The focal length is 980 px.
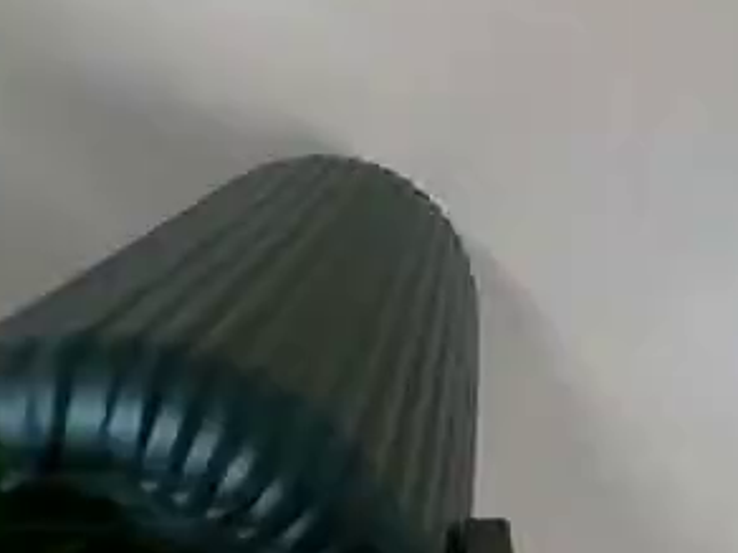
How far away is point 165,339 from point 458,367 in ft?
0.33

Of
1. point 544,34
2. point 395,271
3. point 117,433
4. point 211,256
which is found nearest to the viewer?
point 117,433

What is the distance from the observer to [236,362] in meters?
0.12

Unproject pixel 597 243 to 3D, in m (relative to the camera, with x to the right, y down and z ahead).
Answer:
(0.081, -0.012, 0.340)

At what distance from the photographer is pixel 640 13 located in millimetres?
333

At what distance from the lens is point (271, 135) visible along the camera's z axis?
1.141 feet

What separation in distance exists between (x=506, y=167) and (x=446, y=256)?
0.06 meters

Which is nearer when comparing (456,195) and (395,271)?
(395,271)

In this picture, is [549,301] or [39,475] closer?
[39,475]

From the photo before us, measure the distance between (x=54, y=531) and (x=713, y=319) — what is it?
0.27 metres

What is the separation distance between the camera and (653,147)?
1.100 feet

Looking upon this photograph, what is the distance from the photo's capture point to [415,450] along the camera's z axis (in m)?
0.14

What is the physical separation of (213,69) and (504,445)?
0.17 meters

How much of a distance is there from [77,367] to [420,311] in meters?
0.10

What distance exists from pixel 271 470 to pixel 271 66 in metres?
0.25

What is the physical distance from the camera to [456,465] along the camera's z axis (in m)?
0.17

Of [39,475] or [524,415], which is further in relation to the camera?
[524,415]

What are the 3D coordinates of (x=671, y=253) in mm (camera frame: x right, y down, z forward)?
(107, -8, 337)

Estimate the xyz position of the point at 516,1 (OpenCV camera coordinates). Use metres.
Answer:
(0.052, -0.097, 0.337)

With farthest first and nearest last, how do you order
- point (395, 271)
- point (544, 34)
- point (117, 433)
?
point (544, 34), point (395, 271), point (117, 433)

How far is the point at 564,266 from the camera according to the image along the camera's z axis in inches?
13.44

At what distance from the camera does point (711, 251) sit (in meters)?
0.34

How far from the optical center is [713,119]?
1.090ft
